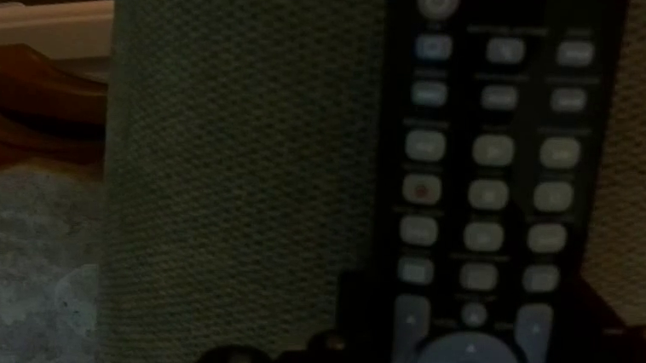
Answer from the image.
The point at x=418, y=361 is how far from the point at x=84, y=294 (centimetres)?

24.4

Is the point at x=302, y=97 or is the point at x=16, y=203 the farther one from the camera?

point at x=16, y=203

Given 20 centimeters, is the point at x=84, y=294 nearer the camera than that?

no

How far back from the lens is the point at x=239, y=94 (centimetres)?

17.4

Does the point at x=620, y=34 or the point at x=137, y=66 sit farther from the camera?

point at x=137, y=66

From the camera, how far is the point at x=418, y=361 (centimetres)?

14.3

